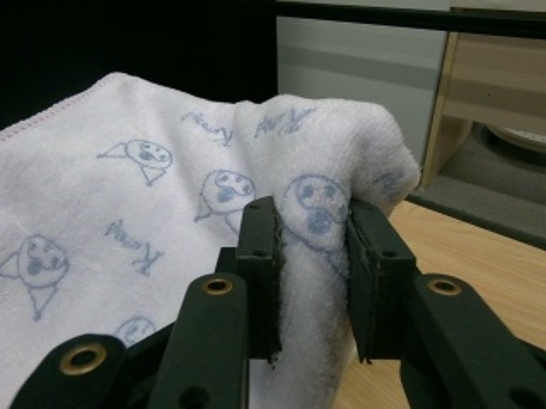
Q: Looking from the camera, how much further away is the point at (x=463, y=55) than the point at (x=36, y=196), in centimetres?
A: 104.1cm
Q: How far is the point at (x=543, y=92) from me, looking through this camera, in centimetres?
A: 110.7cm
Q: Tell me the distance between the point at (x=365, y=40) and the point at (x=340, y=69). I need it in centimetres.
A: 13.8cm
